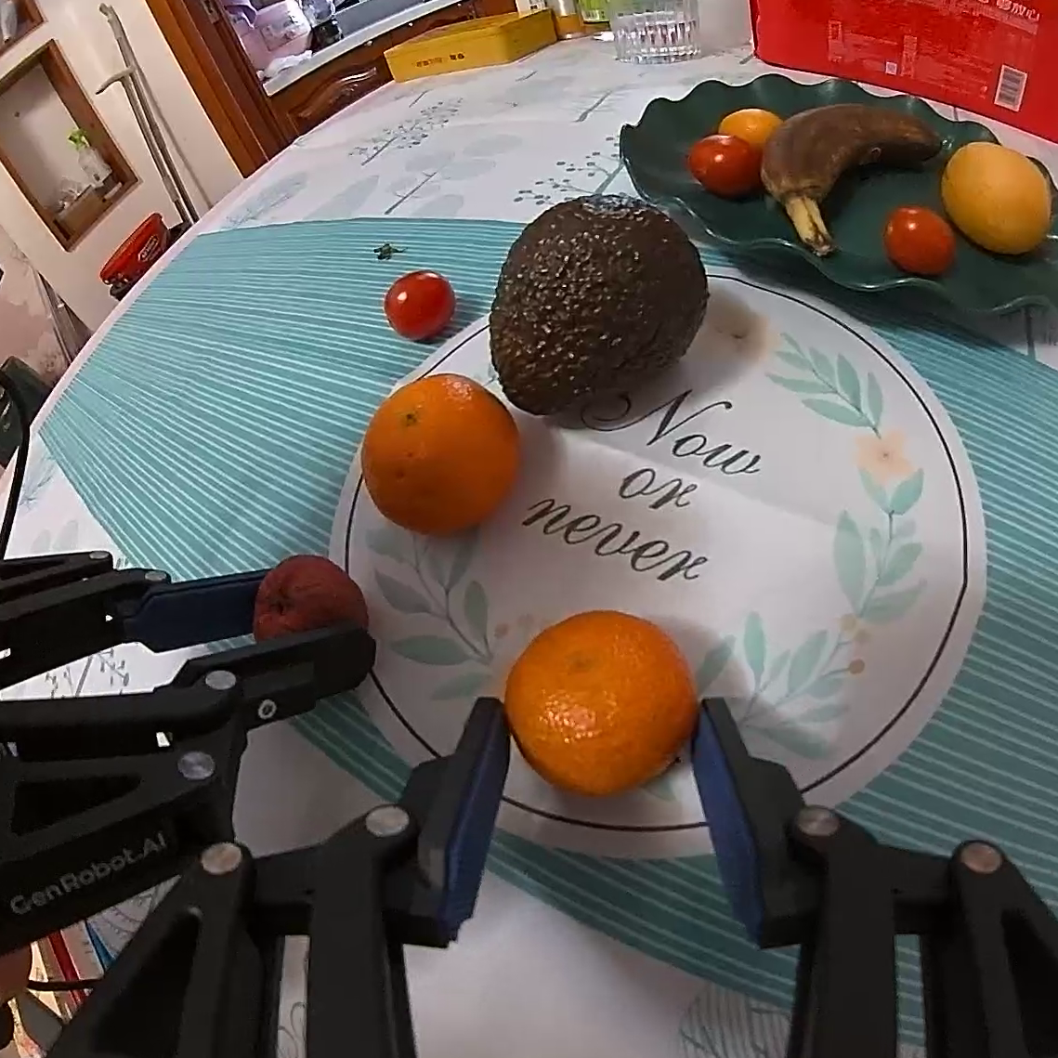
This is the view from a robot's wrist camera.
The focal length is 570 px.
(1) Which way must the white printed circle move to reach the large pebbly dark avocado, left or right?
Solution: Left
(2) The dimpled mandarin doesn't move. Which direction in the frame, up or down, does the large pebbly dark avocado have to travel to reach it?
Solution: Down
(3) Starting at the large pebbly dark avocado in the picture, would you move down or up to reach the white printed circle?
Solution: Down
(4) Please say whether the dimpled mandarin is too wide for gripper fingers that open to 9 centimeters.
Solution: No
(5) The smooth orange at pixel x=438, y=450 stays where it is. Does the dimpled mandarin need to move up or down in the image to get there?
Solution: Up
